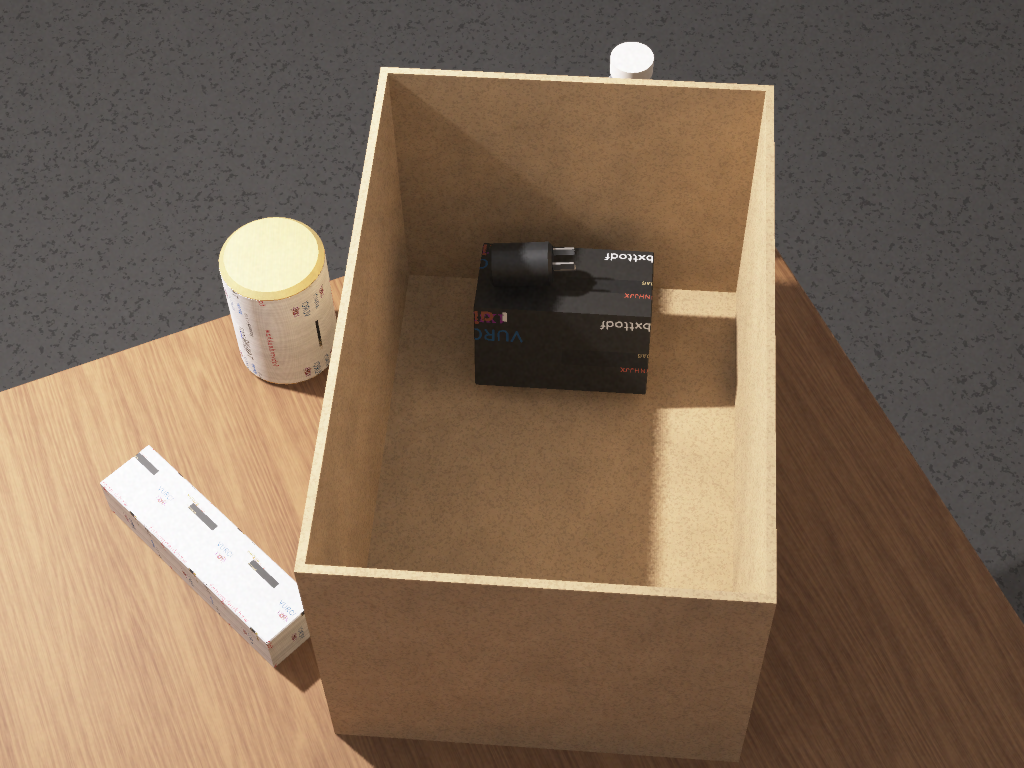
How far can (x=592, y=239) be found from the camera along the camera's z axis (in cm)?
127.3

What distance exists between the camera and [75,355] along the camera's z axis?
215.0cm

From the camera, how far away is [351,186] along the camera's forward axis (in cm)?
229.9

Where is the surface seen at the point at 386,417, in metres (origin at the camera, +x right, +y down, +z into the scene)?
(-0.090, 0.024, 1.242)

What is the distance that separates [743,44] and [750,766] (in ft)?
5.013

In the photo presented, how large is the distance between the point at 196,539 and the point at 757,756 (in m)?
0.395

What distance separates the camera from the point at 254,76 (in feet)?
7.929

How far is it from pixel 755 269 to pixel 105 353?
1.217m

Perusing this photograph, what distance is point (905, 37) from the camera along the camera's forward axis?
2.439m

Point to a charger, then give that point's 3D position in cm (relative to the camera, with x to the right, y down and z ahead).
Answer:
(526,263), at (1.0, -8.3, 118.9)

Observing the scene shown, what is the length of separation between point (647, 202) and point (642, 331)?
0.099 meters

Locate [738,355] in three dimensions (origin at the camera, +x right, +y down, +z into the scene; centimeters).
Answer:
(16.3, -2.1, 124.4)

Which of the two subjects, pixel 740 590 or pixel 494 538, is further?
pixel 494 538

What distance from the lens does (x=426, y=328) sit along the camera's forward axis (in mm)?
1297

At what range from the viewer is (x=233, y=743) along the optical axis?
111.5cm

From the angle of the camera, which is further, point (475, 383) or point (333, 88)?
point (333, 88)

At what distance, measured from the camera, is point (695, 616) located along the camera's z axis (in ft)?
3.088

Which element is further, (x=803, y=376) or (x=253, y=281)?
(x=803, y=376)
